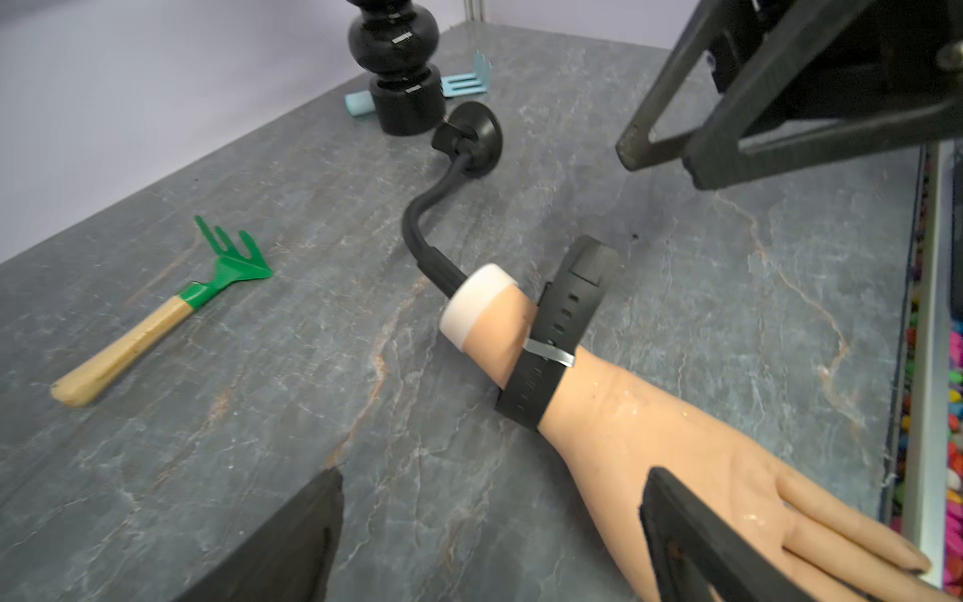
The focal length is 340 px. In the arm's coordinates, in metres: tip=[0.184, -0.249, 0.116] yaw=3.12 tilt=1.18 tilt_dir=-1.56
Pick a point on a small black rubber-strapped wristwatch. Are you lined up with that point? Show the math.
Small black rubber-strapped wristwatch: pixel (573, 293)
Where the gripper would land if lowered straight down: (506, 540)
Error right in the picture ≈ 0.038 m
Error up in the picture ≈ 0.069 m
Picture right, in the arm's axes = (cos(yaw), sin(yaw)) = (cos(3.12), sin(3.12)) = (-1.000, 0.022)
Picture up, in the arm's axes = (-sin(yaw), cos(yaw)) = (-0.022, -1.000)
Move = error right × picture right + error up × picture up = 0.038 × (-1.000, 0.022) + 0.069 × (-0.022, -1.000) = (-0.040, -0.068) m
Target = tip + move = (0.184, -0.249) + (-0.040, -0.068) = (0.144, -0.317) m
Distance to move = √((-0.040)² + (-0.068)²) = 0.079 m
Lined up (within 0.02 m)? 0.079 ≥ 0.02, so no
